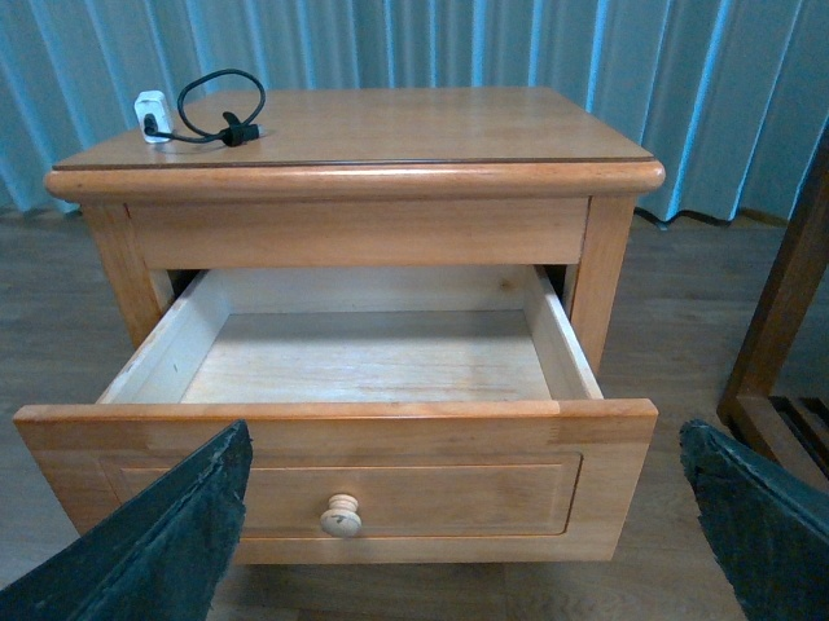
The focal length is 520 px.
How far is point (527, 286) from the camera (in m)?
0.543
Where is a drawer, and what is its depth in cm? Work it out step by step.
Location: (496, 423)
Opposite edges: (16, 420), (654, 411)
Size in pixels = √((654 - 16)² + (420 - 411)²) = 638 px
Physical size ≈ 36.4 cm
Depth = focal length · physical size / size in pixels = 520 · 36.4 / 638 = 29.7 cm
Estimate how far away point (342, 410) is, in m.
0.293
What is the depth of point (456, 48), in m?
1.419
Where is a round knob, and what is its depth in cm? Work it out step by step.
Location: (341, 520)
Opposite edges: (340, 494), (340, 537)
Size in pixels = 537 - 494 = 43 px
Physical size ≈ 2.5 cm
Depth = focal length · physical size / size in pixels = 520 · 2.5 / 43 = 30.2 cm
